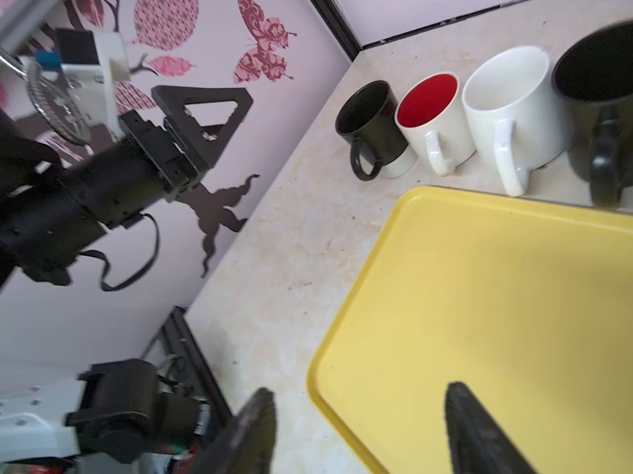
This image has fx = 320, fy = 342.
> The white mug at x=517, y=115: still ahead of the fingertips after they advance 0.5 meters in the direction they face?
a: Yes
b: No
b
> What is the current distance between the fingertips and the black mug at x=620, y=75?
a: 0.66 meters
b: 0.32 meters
b
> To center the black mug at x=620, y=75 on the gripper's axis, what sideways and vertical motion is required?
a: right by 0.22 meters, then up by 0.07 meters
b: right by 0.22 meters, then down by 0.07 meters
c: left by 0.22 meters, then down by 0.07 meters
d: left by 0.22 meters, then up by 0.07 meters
a
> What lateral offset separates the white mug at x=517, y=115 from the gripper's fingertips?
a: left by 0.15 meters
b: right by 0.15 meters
b
